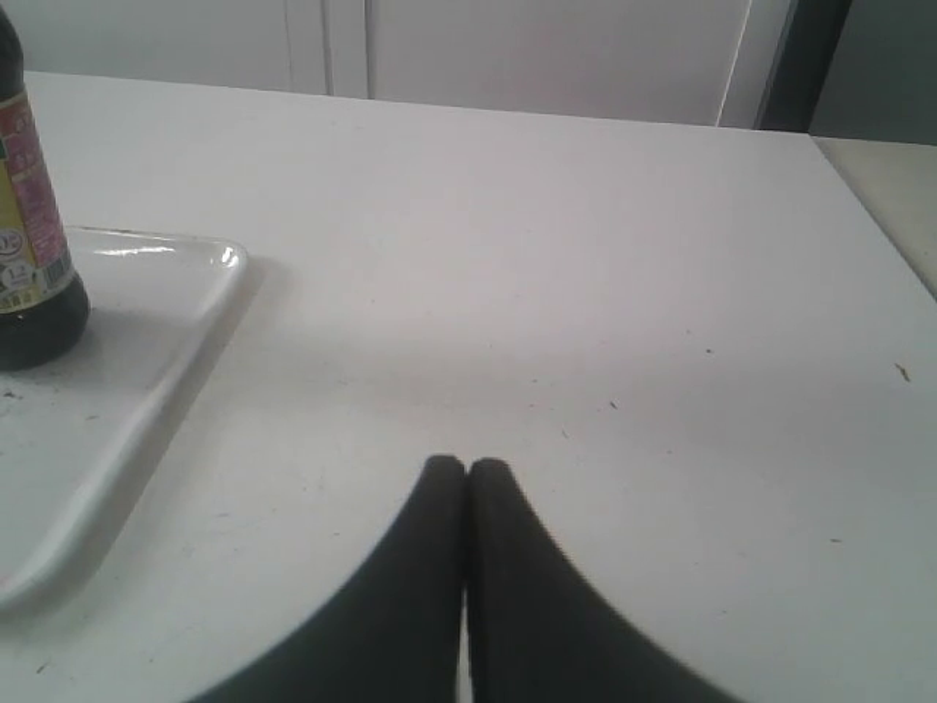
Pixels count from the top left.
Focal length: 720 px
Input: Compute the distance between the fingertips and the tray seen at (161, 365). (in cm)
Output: About 29 centimetres
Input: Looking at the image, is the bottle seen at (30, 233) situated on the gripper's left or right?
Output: Left
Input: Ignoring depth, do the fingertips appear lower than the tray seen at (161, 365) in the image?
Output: Yes
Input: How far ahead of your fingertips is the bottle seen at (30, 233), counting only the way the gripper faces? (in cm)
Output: About 22 centimetres
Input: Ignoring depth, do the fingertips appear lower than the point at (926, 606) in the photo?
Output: No
